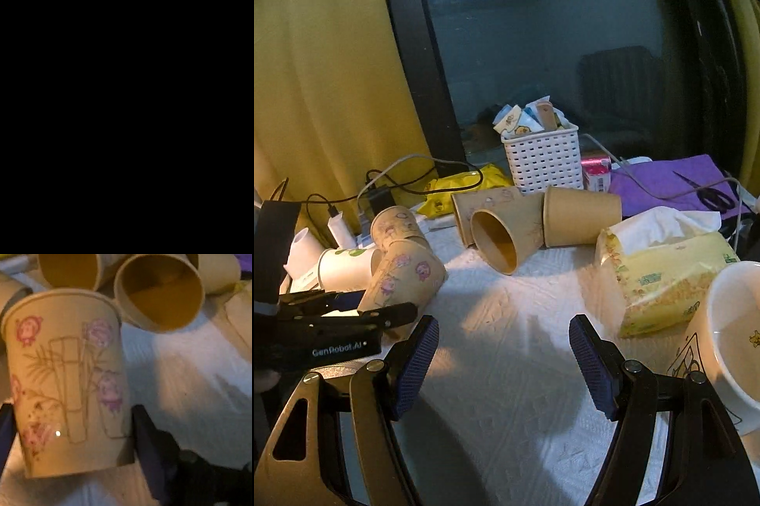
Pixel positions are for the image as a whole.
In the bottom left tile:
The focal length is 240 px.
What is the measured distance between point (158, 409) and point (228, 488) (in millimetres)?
97

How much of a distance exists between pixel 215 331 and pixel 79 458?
0.657 ft

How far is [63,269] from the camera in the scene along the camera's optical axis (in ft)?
0.640

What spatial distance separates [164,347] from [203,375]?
0.042 m

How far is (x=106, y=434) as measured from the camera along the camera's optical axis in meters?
0.100

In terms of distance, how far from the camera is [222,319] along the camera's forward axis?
25.2 centimetres

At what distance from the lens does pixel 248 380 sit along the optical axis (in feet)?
0.700

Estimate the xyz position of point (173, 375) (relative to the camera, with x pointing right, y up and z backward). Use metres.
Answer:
(0.039, 0.003, -0.192)

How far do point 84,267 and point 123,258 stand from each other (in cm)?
3.6

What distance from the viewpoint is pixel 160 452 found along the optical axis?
9.0 cm

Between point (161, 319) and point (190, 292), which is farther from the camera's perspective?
point (161, 319)

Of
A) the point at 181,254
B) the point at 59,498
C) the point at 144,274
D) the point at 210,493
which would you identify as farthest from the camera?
the point at 144,274

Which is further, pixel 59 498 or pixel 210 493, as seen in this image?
pixel 59 498

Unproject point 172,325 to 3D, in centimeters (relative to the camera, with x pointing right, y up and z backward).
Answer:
(4.2, 4.6, -20.6)

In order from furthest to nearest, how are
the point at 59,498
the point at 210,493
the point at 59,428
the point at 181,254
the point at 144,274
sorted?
the point at 144,274 → the point at 181,254 → the point at 59,498 → the point at 59,428 → the point at 210,493

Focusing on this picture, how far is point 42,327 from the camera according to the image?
0.100 meters

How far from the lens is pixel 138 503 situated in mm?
132

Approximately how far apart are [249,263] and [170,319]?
219 millimetres

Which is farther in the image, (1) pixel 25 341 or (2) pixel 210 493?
(1) pixel 25 341

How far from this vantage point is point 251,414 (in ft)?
0.633

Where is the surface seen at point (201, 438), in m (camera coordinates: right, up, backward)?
(0.057, -0.044, -0.167)

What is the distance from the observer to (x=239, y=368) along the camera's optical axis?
21.8cm
